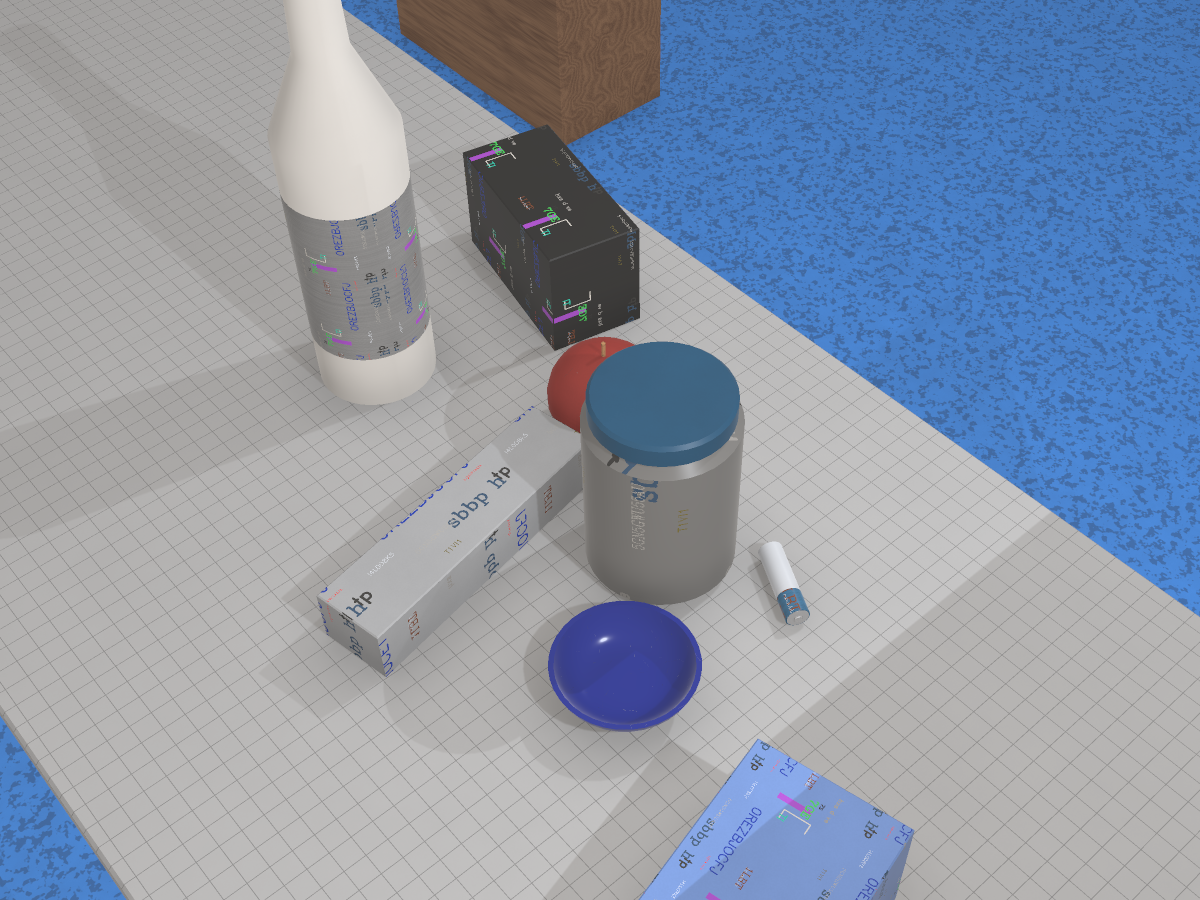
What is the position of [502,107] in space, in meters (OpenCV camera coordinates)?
(-0.175, -0.616, 2.681)

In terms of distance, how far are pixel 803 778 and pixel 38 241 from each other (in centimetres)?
69.4

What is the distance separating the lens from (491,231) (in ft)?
3.310

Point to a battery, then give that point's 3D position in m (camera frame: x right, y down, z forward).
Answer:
(783, 583), at (0.103, 0.075, 0.834)

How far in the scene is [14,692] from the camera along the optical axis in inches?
31.97

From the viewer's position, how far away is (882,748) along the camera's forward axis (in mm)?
778

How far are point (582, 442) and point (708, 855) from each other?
8.95 inches

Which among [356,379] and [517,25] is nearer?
[356,379]

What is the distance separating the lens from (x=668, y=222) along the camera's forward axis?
2454 millimetres

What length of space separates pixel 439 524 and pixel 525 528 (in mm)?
54

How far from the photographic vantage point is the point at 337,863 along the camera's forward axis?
2.430ft

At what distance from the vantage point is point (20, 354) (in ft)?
3.251

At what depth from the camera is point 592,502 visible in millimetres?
803

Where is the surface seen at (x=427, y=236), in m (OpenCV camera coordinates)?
(-0.123, -0.152, 1.064)

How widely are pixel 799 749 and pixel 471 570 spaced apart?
0.205m

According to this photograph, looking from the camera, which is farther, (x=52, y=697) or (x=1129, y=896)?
(x=52, y=697)

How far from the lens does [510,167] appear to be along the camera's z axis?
3.242 ft

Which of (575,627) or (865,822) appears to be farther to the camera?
(575,627)

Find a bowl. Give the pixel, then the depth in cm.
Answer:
(625, 666), 81.0 cm
